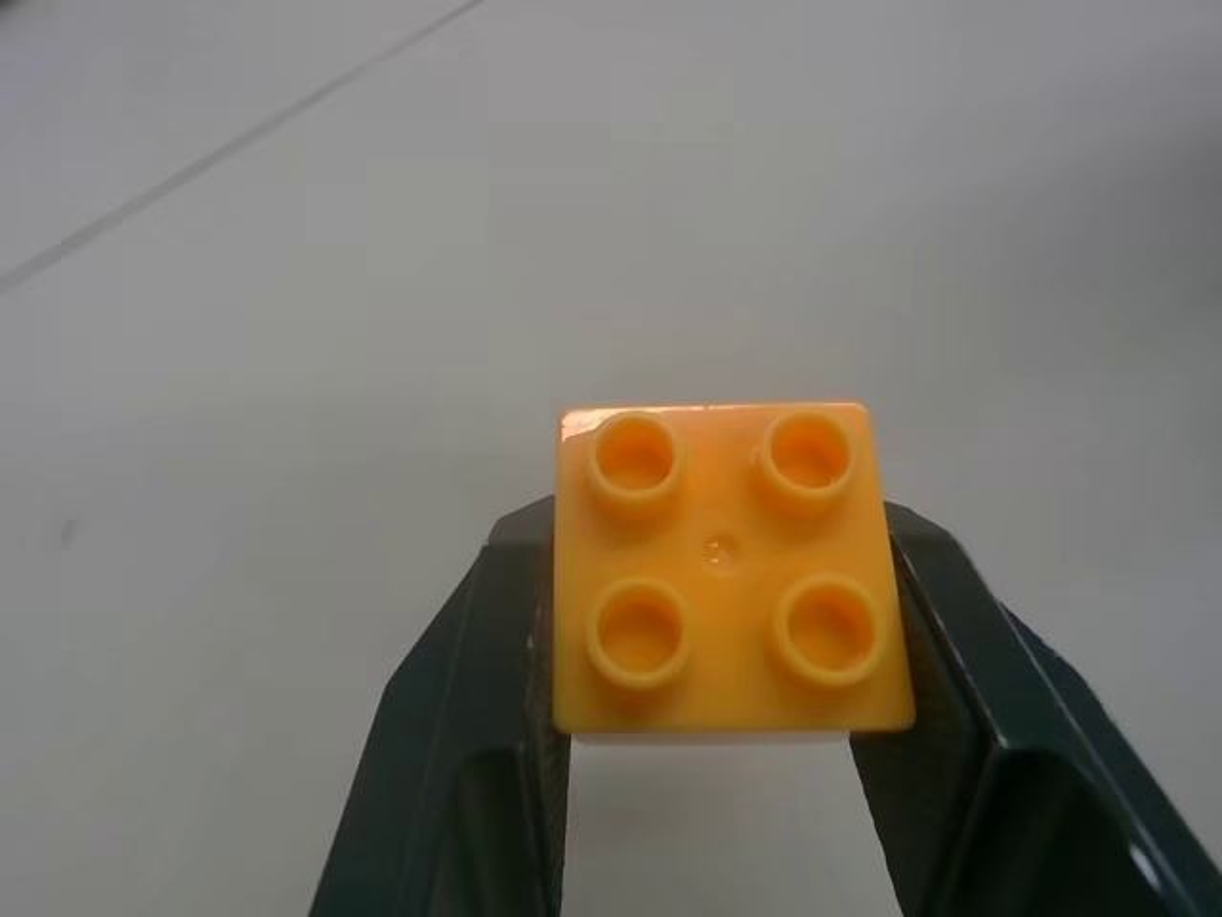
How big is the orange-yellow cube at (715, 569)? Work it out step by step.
Real size: about 3.3 cm
Endpoints: (555, 572), (891, 566)
Size in pixels = sqrt((891 - 555)^2 + (572 - 566)^2) = 336 px
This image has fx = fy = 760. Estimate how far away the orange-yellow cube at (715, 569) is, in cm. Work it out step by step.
Depth = focal length * real size / size in pixels = 760 * 3.3 / 336 = 7.5 cm
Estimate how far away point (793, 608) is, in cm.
7.0
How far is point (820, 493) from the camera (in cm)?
7.3
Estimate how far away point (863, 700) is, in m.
0.069
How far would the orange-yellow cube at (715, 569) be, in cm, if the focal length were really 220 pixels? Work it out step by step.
Depth = focal length * real size / size in pixels = 220 * 3.3 / 336 = 2.2 cm
